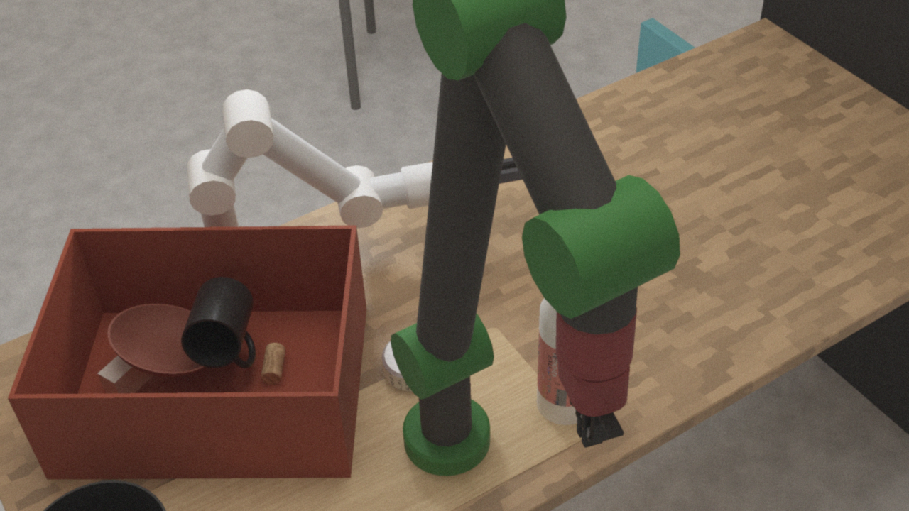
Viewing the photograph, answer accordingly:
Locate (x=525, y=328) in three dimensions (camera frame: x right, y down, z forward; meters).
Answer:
(0.103, 0.107, 1.662)

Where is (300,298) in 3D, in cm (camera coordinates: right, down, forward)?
(-22.7, 6.3, 167.5)

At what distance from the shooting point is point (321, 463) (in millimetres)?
1463

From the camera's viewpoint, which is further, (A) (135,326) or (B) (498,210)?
(B) (498,210)

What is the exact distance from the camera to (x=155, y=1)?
3635 millimetres

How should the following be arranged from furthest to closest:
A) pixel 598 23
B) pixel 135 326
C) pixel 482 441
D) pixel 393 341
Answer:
pixel 598 23
pixel 135 326
pixel 482 441
pixel 393 341

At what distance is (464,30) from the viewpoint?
0.888m

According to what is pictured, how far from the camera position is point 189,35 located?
3.490 metres

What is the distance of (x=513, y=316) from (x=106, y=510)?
2.047 ft

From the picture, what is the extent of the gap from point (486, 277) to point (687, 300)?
0.996ft

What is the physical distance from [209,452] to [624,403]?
0.637 meters

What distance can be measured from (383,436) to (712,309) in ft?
1.719

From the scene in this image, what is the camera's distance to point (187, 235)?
1.589 metres

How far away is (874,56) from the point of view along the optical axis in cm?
202.1

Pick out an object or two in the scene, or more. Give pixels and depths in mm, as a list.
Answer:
- mug (216, 337): 1585 mm
- cylinder (273, 363): 1586 mm

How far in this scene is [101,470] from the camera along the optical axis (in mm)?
1481

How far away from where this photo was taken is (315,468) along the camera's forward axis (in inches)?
57.87
